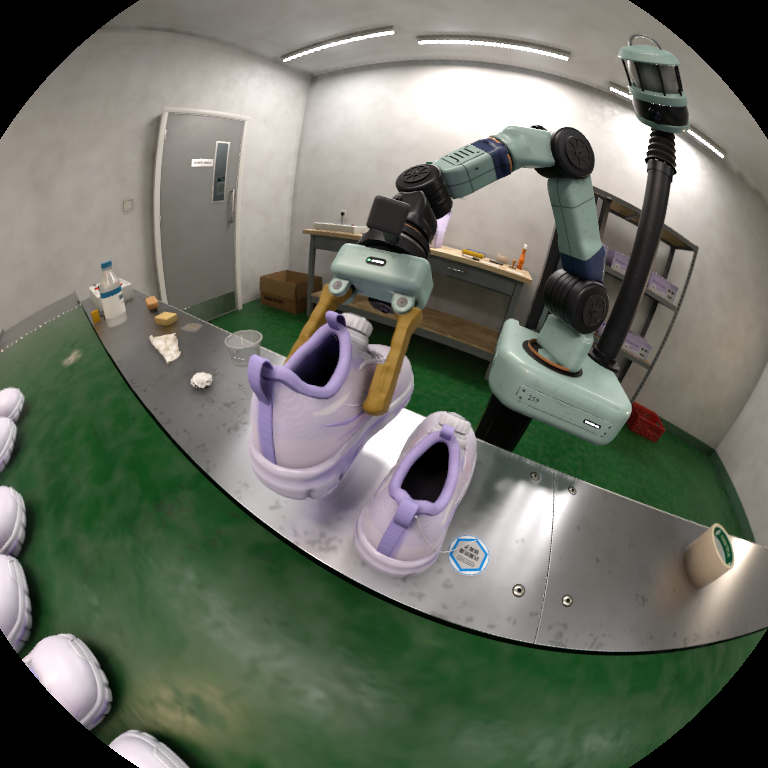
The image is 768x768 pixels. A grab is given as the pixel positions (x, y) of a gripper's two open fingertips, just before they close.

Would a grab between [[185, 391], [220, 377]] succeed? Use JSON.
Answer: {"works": true}

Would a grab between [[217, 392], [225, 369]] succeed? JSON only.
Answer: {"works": false, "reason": "misses"}

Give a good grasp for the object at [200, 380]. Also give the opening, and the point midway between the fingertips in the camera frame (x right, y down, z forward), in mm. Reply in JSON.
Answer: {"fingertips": [[186, 390], [218, 379]], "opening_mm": 57, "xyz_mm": [-291, 1, 375]}

